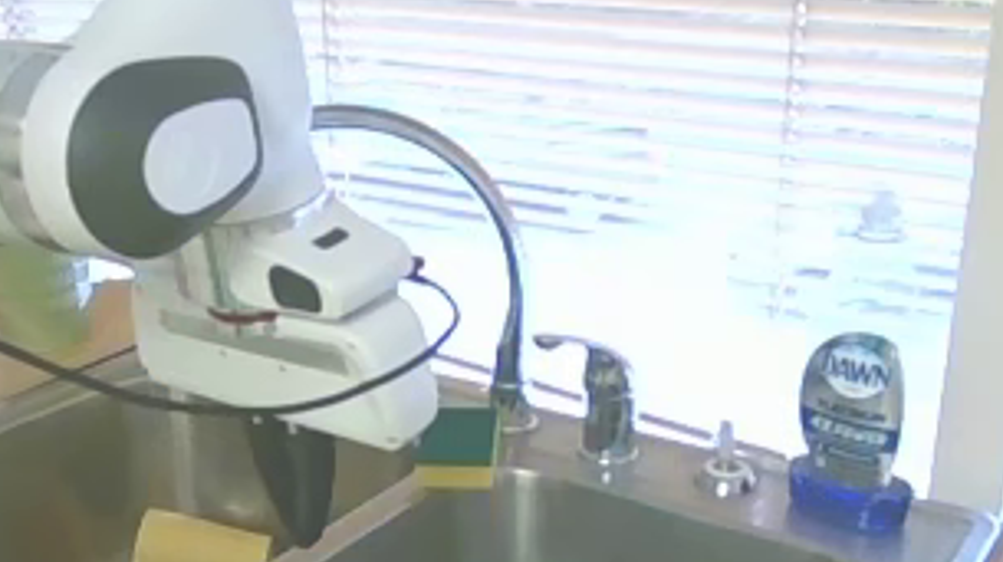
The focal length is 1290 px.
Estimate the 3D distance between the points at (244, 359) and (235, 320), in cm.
3.7
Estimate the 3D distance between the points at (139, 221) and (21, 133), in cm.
6.0
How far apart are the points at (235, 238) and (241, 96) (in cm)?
8.3
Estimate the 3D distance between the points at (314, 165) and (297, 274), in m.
0.065
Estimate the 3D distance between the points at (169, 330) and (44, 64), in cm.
21.2
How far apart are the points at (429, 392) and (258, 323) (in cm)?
9.7
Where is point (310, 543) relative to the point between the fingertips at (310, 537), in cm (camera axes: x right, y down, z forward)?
0.2, 0.3, -1.3
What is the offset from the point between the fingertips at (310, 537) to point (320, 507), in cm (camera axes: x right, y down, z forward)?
0.8, -1.9, -1.9
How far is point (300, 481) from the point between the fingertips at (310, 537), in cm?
5.4
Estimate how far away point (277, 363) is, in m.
0.696
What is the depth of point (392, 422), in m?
0.660
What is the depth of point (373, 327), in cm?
64.6
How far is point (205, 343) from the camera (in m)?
0.727
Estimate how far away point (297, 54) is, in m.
0.627
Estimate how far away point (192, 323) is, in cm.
73.0
